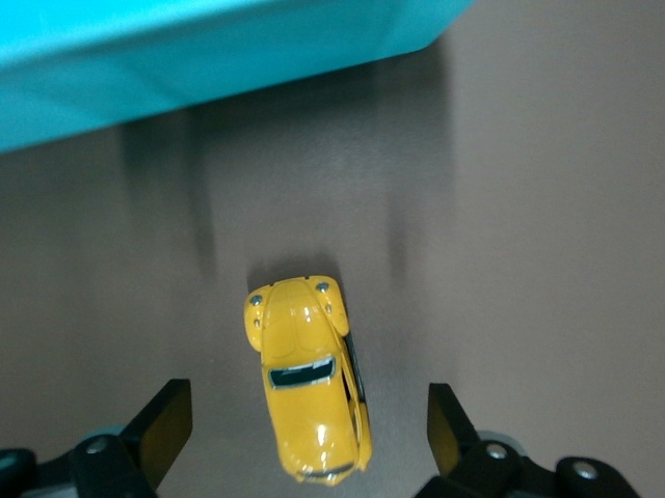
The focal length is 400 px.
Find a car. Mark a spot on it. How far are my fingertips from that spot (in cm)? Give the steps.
Where the fingertips would meet: at (310, 405), depth ≈ 16.4 cm
Car: at (309, 388), depth ≈ 17.3 cm
Ahead = object depth - fingertip depth = 17.3 - 16.4 = 0.9 cm
Right of the fingertips ≈ -0.1 cm
Down from the fingertips ≈ -0.4 cm
Straight-line distance = √(ahead² + right² + down²) = √(0.9² + (-0.1)² + (-0.4)²) = 1.0 cm
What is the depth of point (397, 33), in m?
0.146
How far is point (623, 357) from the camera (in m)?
0.208
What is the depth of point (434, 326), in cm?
20.4
